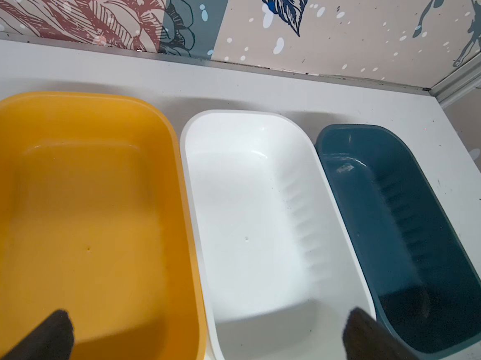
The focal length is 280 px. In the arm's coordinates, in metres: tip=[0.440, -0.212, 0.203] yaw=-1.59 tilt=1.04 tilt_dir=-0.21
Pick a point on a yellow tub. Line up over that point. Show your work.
Yellow tub: pixel (71, 227)
Going straight down, the gripper lands at: (137, 335)
Gap right in the image ≈ -0.071 m
Gap up in the image ≈ 0.083 m
Image right, in the arm's axes = (cos(yaw), sin(yaw)) = (cos(-1.59), sin(-1.59)) = (-0.019, -1.000)
Image up, in the arm's axes = (-sin(yaw), cos(yaw)) = (1.000, -0.019)
Move = gap right · image right + gap up · image up = -0.071 · (-0.019, -1.000) + 0.083 · (1.000, -0.019) = (0.084, 0.069) m
Target = tip + move = (0.440, -0.212) + (0.084, 0.069) = (0.524, -0.143) m
Length of the move = √(0.084² + 0.069²) = 0.109 m
Already lined up (within 0.02 m)? 0.109 ≥ 0.02, so no
